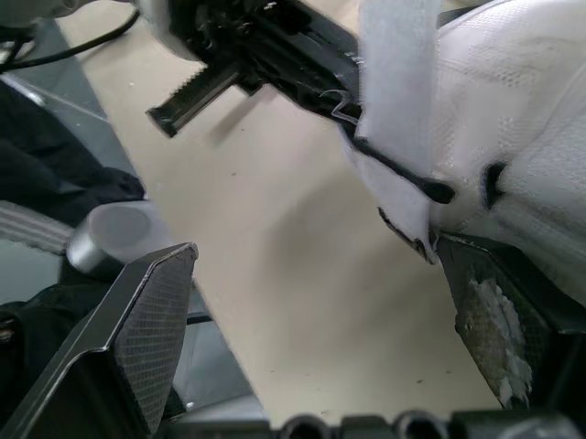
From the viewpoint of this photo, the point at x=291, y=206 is 16 cm away.
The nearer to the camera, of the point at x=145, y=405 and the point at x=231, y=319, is the point at x=145, y=405.
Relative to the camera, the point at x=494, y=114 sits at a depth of 8 cm.
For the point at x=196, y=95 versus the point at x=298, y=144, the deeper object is the point at x=298, y=144.
